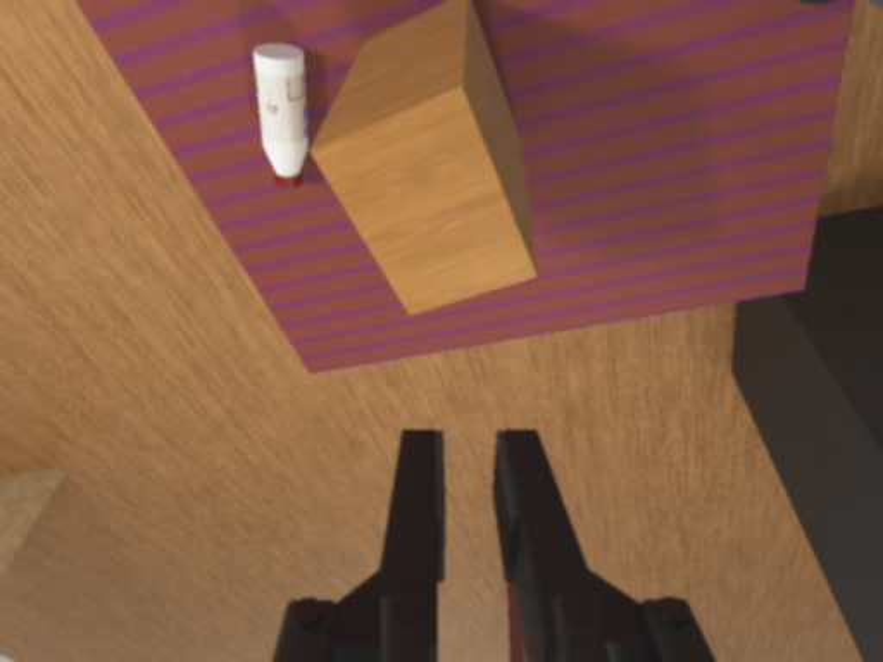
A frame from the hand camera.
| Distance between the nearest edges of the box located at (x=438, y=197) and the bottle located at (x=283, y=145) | 6 centimetres |
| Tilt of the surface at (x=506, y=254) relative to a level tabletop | 0° |
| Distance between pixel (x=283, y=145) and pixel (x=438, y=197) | 27 centimetres |
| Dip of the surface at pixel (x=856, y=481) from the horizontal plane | 90° |
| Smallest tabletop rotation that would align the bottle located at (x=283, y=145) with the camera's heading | 3° |
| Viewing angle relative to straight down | 42° |
